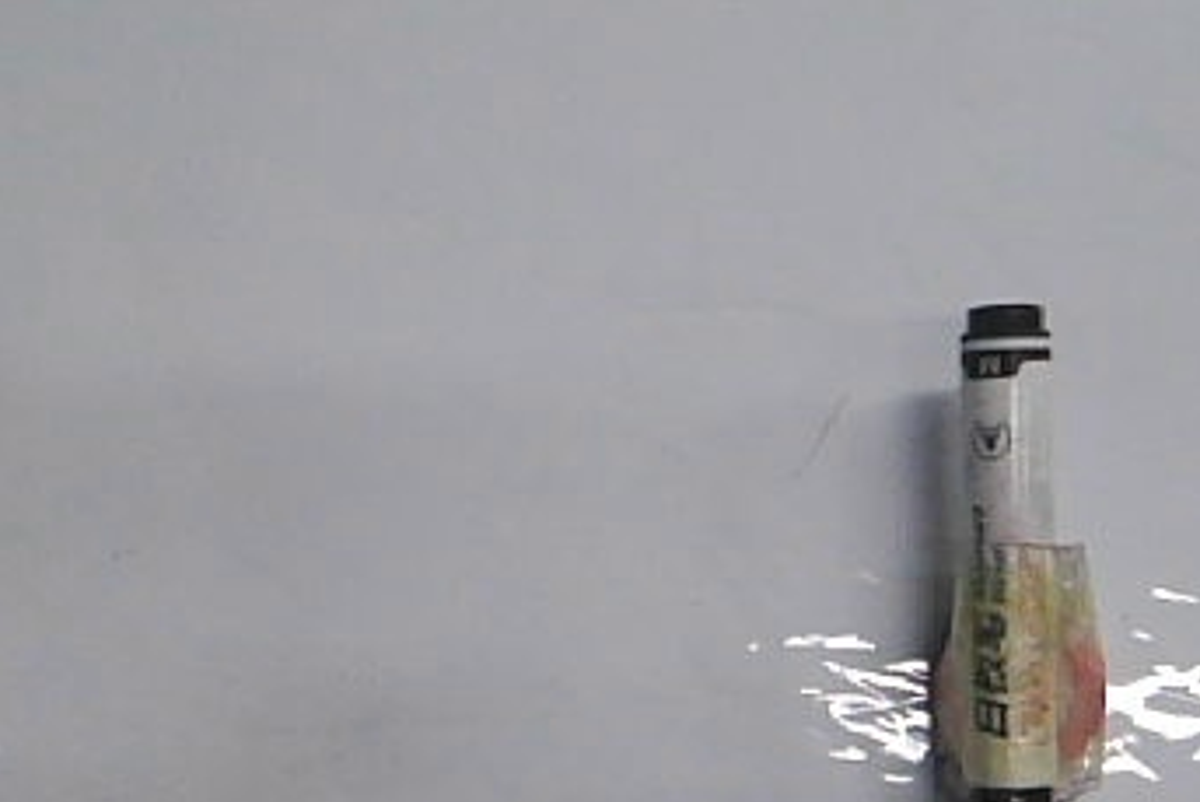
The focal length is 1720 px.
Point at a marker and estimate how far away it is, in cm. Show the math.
Location: (1009, 751)
Endpoints: (968, 650), (1059, 651)
Size in pixels = sqrt((1059 - 968)^2 + (651 - 650)^2) = 91 px
Real size ≈ 1.5 cm
Depth = focal length * real size / size in pixels = 1720 * 1.5 / 91 = 28.4 cm
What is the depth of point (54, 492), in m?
0.310
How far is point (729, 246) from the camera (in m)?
0.311
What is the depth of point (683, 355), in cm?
31.1
